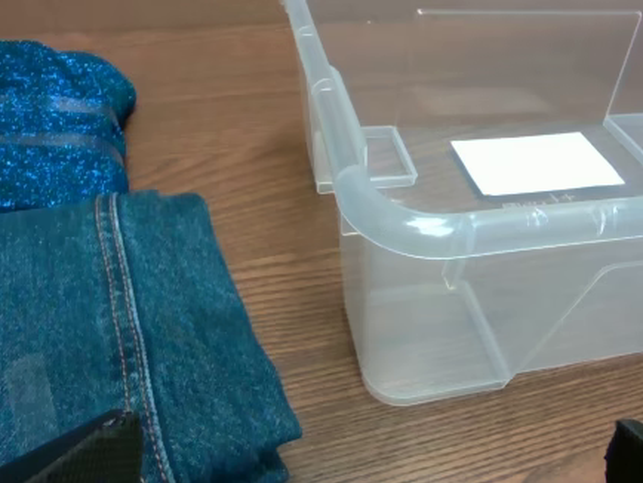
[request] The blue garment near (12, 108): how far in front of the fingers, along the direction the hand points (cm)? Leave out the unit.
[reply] 25.9
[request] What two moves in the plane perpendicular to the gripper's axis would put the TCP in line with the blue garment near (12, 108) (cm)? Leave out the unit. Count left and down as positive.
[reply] 23.9, -2.8
